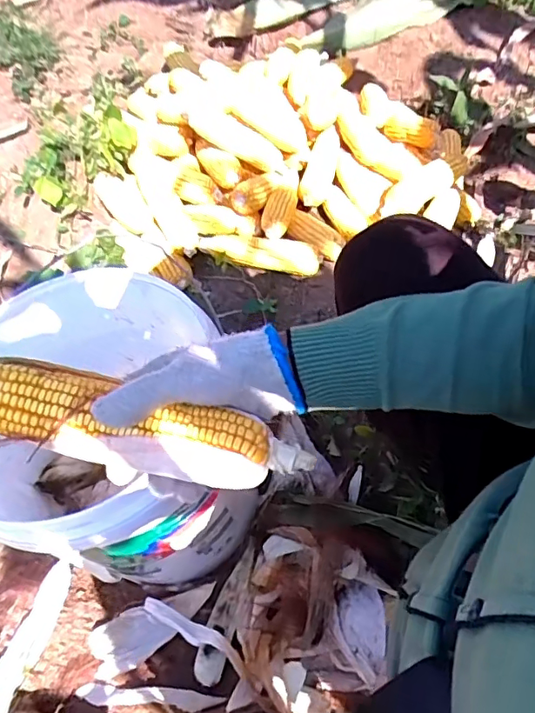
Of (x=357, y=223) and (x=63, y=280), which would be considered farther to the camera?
(x=357, y=223)

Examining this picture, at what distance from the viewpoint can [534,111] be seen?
1.108 m

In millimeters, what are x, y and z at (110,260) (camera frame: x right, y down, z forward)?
(-278, -170, 979)

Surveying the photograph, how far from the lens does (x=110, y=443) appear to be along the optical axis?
35.2 centimetres

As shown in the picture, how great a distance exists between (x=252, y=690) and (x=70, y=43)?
159.7 cm

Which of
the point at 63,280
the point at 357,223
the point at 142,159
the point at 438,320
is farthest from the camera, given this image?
the point at 142,159

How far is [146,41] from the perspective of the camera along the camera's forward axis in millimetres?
1496

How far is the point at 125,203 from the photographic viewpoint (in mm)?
1036

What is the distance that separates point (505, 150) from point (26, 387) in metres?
1.160

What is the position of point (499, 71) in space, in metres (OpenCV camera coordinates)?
(0.519, -0.634, 1.187)

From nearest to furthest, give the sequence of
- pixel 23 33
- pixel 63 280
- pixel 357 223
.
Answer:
pixel 63 280 → pixel 357 223 → pixel 23 33

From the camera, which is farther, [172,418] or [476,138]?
[476,138]

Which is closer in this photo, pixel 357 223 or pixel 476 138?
pixel 357 223

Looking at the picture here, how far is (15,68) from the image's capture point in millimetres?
1368

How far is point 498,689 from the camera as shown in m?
0.198

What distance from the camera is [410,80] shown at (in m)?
1.270

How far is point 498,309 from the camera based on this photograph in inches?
13.82

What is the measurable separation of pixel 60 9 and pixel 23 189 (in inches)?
33.52

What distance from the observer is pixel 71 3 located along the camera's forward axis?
1.625 meters

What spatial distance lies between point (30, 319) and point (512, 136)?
3.362ft

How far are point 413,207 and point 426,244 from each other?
58.0cm

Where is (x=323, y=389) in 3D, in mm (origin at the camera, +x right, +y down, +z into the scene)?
(41, 24, 386)

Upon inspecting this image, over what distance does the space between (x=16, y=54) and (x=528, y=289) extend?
145.1 cm
